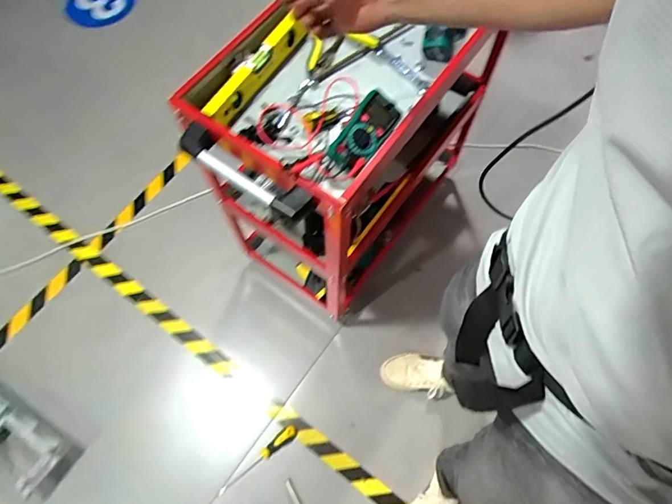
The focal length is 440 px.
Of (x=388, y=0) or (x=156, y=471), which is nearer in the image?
(x=388, y=0)

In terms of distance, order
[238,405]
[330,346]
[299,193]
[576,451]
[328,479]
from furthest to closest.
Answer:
1. [238,405]
2. [330,346]
3. [328,479]
4. [299,193]
5. [576,451]

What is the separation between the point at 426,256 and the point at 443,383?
0.402 m

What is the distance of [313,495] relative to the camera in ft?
3.705

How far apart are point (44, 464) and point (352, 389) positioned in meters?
0.789

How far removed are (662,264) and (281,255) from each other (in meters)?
1.152

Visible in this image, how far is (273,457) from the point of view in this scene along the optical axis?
3.786 ft

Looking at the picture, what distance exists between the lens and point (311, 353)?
4.717 ft

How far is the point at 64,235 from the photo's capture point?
1436 mm

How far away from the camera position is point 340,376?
4.102 ft

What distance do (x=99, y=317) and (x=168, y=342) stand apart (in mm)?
217

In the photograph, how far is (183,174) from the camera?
1494 mm

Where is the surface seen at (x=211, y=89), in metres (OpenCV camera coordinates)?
(-0.220, -0.287, 0.787)

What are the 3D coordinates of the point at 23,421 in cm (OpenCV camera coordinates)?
(-79.2, 43.0, 112.7)

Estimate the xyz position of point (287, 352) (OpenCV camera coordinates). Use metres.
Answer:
(-0.153, 0.318, 1.416)

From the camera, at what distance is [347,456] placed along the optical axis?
1167 millimetres

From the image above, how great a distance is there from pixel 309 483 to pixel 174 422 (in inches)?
17.81

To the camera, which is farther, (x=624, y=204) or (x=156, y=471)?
(x=156, y=471)

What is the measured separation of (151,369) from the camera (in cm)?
127.5

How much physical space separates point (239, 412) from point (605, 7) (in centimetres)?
135.9

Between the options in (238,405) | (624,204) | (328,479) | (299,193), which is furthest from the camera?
(238,405)

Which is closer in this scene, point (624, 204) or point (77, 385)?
point (624, 204)

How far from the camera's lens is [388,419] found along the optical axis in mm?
1200
